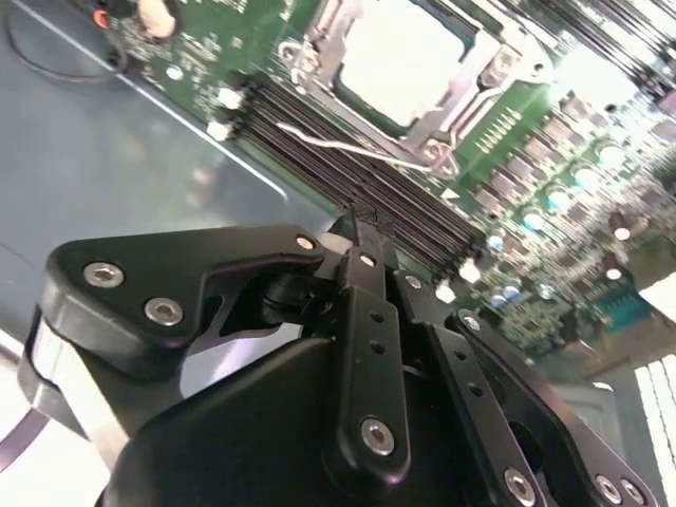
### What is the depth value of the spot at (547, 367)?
230 mm

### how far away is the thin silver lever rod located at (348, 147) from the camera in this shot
211 mm

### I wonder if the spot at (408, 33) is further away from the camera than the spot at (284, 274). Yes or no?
yes

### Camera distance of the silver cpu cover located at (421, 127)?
188 mm

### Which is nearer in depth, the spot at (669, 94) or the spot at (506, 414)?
the spot at (506, 414)

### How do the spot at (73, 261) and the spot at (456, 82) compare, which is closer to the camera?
the spot at (73, 261)

